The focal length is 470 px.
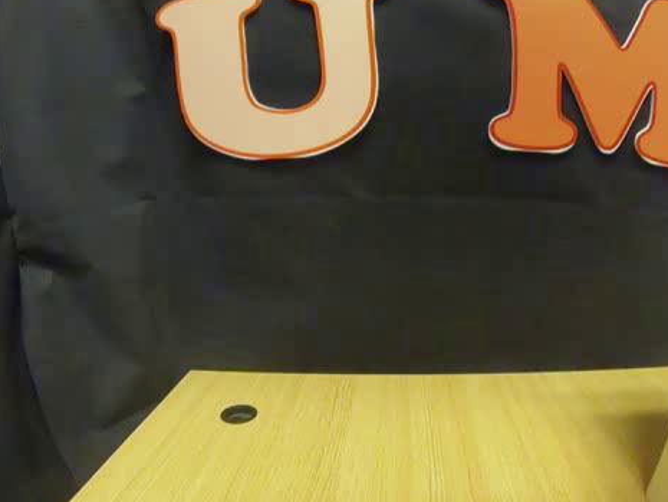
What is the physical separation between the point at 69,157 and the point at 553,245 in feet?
2.43

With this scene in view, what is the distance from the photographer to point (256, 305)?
0.67 m

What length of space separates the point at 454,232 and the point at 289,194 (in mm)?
238

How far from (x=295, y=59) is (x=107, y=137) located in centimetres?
29.9

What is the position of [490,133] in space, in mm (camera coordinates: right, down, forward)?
(215, -191, 598)

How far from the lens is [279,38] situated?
58.6 centimetres

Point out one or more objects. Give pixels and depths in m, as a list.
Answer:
- table (346, 462): 0.432 m

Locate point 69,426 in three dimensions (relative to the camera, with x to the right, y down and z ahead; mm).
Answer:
(-453, 322, 636)

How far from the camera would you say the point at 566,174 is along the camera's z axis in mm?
606

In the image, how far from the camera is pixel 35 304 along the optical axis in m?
0.63

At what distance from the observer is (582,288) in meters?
0.65

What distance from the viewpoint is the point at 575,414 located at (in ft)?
1.61

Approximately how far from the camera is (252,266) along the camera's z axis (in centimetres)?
66.0

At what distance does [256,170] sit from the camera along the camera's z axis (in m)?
0.62

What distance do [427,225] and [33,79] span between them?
66.4 centimetres
